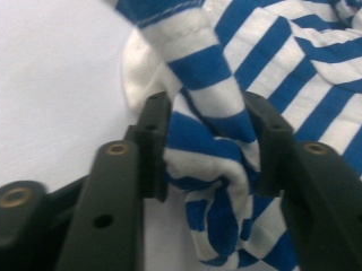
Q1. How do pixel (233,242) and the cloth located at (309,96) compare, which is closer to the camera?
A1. Pixel (233,242) is in front.

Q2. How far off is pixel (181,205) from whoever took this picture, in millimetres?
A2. Somewhere near 102 mm.

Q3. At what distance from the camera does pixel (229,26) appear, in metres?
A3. Estimated at 0.099 m.

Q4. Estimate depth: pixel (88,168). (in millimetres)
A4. Close to 99 mm.

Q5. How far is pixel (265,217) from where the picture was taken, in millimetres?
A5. 80 mm.

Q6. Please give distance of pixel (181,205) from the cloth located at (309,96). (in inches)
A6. Best guess: 2.7 in.

